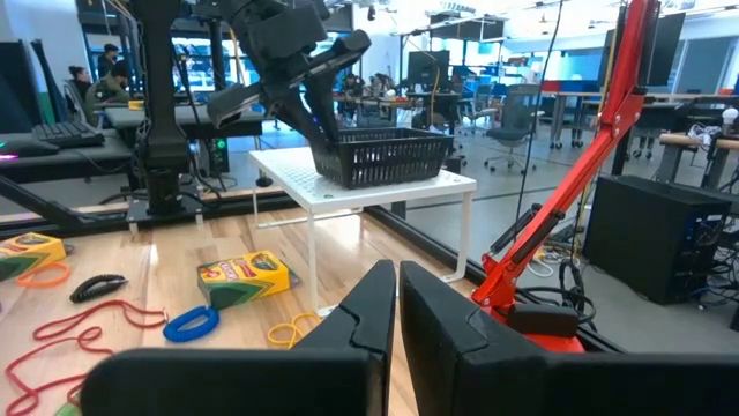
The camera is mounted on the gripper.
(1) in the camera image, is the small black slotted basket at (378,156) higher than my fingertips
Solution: yes
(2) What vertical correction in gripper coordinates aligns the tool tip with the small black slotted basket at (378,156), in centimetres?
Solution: 2.7 down
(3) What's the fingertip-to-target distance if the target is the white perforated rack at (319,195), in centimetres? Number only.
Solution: 29.8
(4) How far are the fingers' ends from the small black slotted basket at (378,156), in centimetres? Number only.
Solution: 29.2
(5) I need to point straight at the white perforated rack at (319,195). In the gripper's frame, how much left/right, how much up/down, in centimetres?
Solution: 6.3 left and 6.8 down
